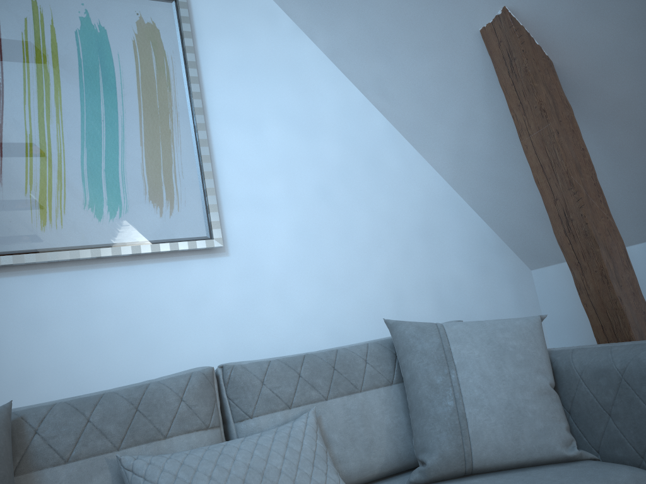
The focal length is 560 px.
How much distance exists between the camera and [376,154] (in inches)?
110

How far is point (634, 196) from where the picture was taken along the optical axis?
2367 mm

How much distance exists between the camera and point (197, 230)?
2271mm

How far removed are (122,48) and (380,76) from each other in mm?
1171

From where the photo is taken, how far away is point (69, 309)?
2.03m

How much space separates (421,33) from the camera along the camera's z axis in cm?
239

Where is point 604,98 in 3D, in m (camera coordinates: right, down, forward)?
(1.07, -0.55, 2.13)

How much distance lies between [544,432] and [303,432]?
66 centimetres

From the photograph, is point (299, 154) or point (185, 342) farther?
point (299, 154)

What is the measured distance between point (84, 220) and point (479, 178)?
184 cm

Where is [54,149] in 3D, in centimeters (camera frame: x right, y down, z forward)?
(-101, -35, 210)

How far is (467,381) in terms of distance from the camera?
1604 millimetres

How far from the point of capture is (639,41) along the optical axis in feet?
6.27

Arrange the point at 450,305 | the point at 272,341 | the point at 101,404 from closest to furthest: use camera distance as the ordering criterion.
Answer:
the point at 101,404 < the point at 272,341 < the point at 450,305

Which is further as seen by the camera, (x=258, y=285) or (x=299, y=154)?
(x=299, y=154)

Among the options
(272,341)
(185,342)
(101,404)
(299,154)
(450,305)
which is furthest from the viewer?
(450,305)

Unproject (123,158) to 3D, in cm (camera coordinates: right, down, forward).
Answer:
(-79, -33, 221)

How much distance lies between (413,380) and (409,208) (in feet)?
4.23

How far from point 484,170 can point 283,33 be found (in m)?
1.19

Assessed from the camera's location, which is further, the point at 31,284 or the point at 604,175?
the point at 604,175

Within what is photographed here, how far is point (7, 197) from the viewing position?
1.99m

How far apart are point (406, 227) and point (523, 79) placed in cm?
93

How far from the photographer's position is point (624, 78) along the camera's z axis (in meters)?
2.03
